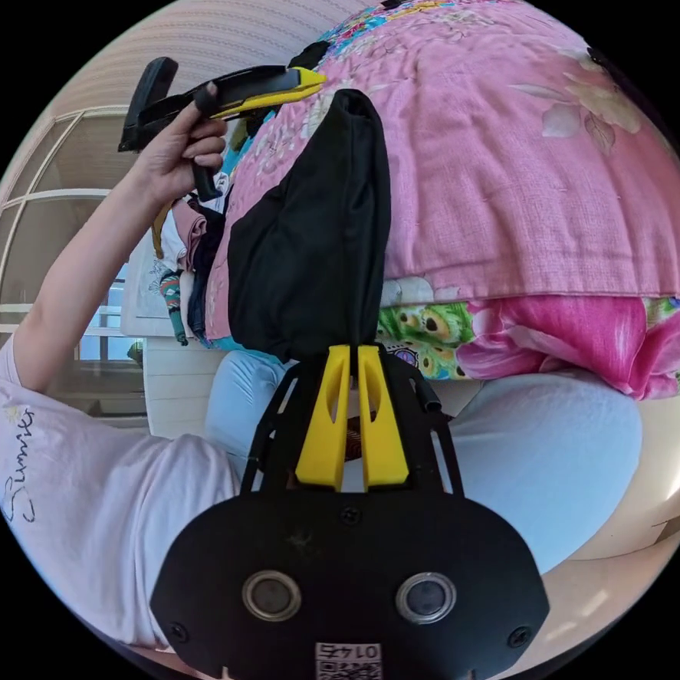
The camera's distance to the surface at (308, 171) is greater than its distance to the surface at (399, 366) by nine centimetres.
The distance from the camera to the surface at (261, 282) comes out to twenty-nine centimetres.
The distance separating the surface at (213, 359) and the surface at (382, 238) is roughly one hundred forty centimetres.
